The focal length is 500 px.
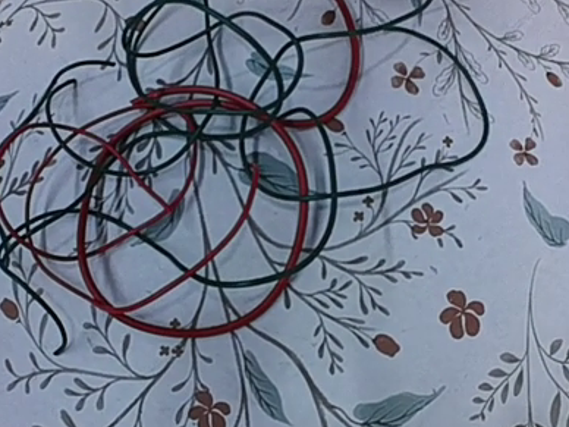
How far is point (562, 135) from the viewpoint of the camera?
0.179m

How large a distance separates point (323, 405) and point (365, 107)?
0.111 meters

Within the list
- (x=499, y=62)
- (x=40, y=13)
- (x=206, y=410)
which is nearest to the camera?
(x=206, y=410)

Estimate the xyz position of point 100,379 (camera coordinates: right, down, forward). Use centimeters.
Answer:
(-6.9, 6.1, 17.1)

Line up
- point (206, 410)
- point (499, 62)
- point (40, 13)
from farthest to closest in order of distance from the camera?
point (40, 13) → point (499, 62) → point (206, 410)

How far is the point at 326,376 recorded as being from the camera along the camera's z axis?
0.543ft

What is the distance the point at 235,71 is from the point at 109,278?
9.4cm

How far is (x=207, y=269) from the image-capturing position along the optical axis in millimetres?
177

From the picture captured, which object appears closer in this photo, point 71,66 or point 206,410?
point 206,410

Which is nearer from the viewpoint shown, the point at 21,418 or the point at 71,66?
the point at 21,418

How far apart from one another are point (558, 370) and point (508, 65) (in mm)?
123

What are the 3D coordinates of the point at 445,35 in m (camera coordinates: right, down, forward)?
(0.066, -0.074, 0.192)

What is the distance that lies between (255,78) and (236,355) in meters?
0.106

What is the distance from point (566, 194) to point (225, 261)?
133mm

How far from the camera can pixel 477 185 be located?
177 mm

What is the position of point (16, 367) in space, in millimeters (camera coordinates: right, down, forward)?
(-107, 60, 174)

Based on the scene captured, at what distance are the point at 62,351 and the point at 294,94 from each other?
133mm

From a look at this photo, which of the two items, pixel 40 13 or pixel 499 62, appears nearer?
pixel 499 62

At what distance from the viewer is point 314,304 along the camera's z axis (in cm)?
17.2

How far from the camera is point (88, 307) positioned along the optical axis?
17.7cm

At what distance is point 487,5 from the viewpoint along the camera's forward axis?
195 mm

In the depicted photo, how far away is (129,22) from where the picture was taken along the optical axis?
20.4 cm

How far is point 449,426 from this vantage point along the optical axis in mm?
158
